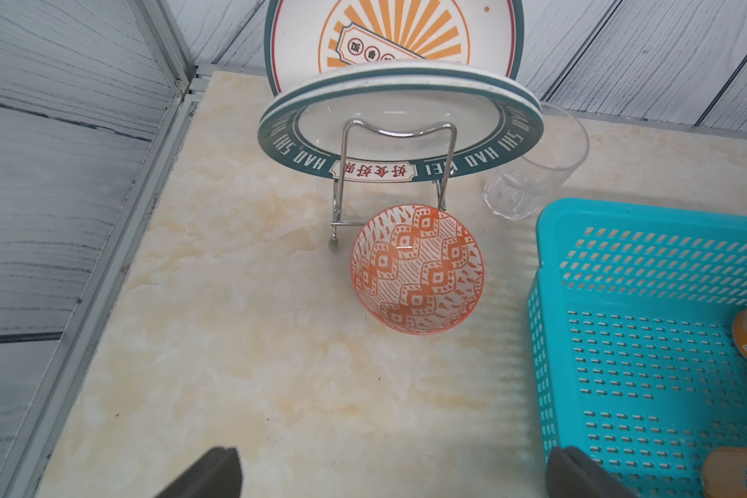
I need to move sideways to line up with the patterned bowl near (417, 268), and the move is 3.3 cm to the right.
The gripper's remaining advance to be level with the patterned bowl near (417, 268) is 23.3 cm.
